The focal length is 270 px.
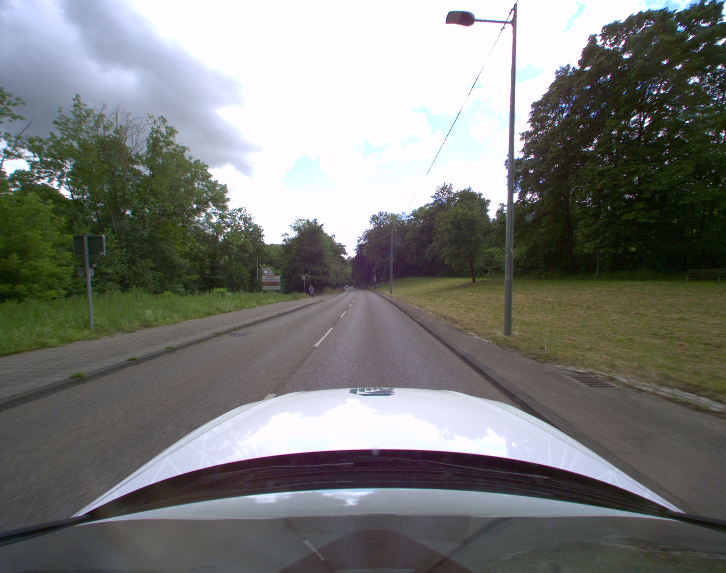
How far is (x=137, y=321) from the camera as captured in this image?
918cm

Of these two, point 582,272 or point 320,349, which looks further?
point 582,272

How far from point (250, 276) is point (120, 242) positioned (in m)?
35.6

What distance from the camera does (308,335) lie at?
8.28 meters

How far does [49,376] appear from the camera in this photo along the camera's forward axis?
4402 millimetres

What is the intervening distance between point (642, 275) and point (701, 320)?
52.3 ft

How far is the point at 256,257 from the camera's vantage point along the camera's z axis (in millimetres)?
60671

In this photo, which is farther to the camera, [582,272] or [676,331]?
[582,272]

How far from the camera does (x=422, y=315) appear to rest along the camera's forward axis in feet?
40.7

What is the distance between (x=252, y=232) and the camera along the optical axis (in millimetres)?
60453

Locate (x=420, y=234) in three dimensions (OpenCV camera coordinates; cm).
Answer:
(1288, -1227, 6720)

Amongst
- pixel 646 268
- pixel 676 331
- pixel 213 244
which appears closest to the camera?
pixel 676 331

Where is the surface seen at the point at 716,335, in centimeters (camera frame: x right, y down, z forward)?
(702, 100, 548)

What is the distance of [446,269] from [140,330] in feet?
194

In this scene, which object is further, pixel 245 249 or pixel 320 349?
pixel 245 249

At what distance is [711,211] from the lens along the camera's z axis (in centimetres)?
1829

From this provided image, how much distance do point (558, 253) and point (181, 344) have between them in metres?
34.6

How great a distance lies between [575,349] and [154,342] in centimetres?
974

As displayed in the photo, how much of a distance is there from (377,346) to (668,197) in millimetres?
24047

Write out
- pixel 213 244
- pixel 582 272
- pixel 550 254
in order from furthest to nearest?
pixel 213 244
pixel 550 254
pixel 582 272

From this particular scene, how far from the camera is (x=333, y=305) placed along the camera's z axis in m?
20.7

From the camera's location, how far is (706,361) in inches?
168

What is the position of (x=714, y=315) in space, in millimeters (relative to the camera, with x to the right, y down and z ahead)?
(8724, 771, 6852)
